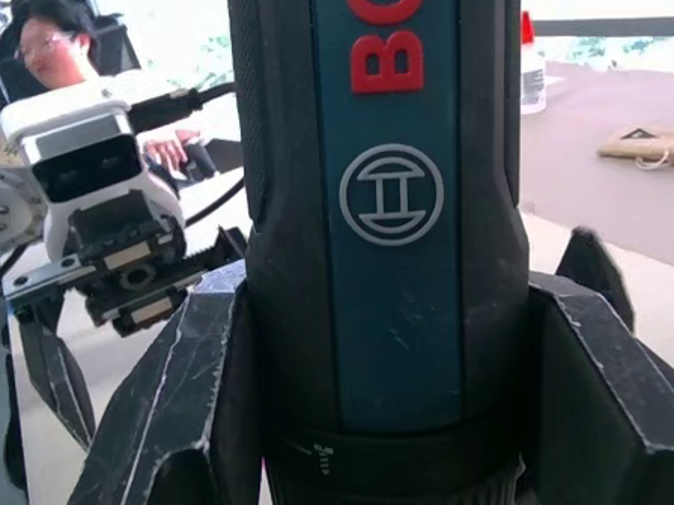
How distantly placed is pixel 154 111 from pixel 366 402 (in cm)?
19.9

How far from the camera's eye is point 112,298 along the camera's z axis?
0.840 ft

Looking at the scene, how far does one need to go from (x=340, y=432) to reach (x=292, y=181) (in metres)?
0.033

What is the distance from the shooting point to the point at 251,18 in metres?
0.065

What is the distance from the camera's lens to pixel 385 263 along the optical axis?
6.9 cm

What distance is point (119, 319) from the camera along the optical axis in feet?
0.865

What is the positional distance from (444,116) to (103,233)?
21.3 centimetres

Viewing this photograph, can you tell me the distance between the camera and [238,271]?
8.3 centimetres

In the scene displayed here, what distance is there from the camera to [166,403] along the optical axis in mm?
62

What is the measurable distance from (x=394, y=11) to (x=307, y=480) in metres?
0.061

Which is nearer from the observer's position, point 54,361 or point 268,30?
point 268,30

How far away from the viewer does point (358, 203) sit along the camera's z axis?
0.067m

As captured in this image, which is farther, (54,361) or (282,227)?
(54,361)

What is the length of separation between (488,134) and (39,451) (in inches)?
14.46

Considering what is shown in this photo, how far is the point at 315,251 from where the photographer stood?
7.0 centimetres

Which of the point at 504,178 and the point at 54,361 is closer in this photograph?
the point at 504,178

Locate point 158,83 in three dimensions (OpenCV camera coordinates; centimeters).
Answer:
(-7.9, -7.5, 25.2)

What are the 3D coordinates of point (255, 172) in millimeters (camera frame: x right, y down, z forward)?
(-10, -10, 71)

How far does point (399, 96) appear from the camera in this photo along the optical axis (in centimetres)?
6.4

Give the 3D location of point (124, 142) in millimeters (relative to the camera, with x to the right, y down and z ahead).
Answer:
(-85, -44, 229)

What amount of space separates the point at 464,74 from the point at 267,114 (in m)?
0.023
